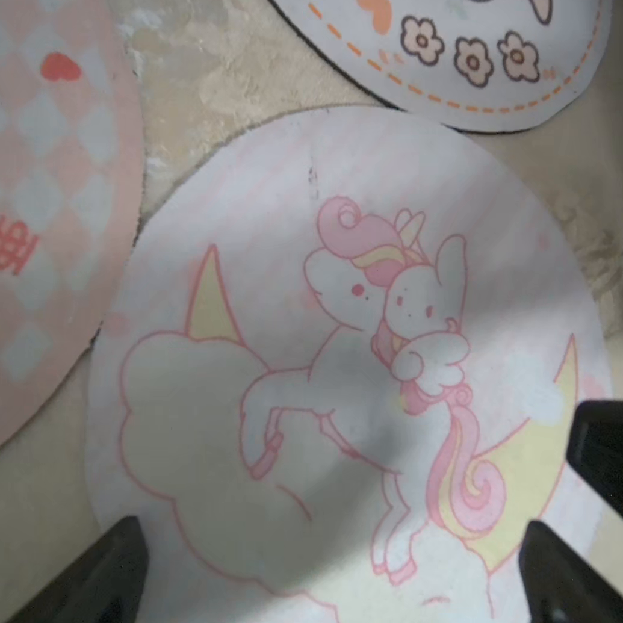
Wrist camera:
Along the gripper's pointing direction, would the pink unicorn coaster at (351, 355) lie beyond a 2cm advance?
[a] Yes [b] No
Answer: a
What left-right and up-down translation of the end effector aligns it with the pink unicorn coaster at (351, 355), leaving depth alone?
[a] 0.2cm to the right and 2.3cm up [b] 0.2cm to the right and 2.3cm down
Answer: a
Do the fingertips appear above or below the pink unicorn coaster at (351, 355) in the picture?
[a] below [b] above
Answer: a
